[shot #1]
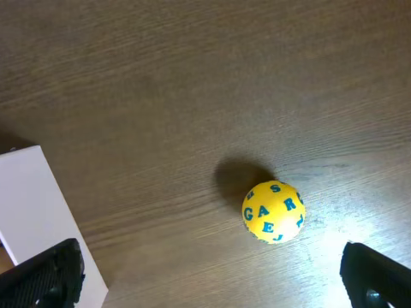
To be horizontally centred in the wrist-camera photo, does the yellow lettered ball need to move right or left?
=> left
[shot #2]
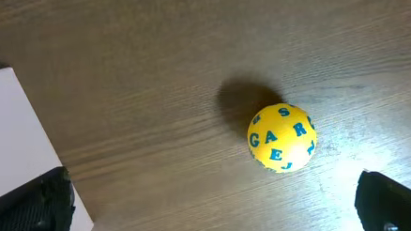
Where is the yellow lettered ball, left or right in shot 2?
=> right
